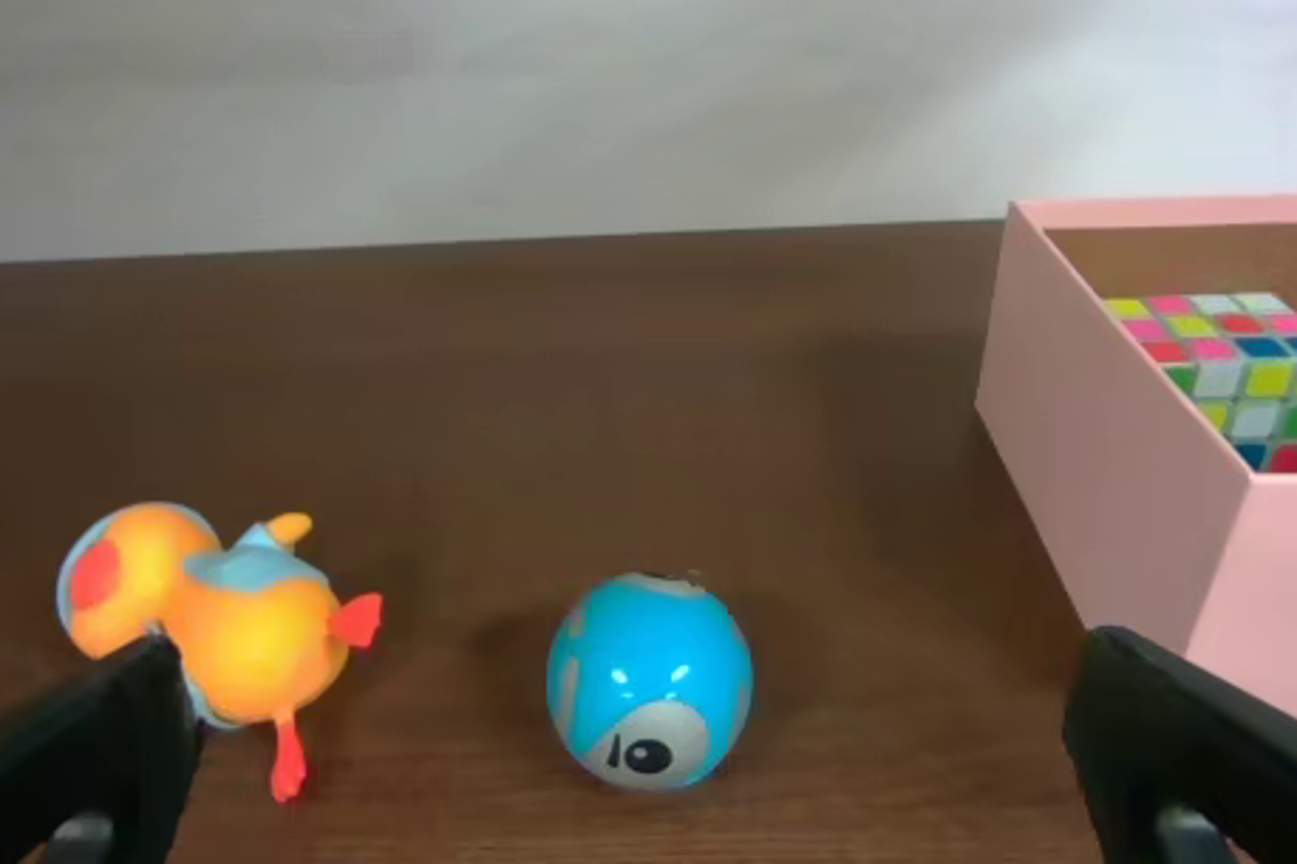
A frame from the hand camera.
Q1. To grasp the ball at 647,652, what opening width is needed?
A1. Roughly 56 mm.

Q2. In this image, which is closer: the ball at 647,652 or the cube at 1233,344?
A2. That would be the ball.

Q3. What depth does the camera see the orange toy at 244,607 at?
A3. The depth is 273 mm.

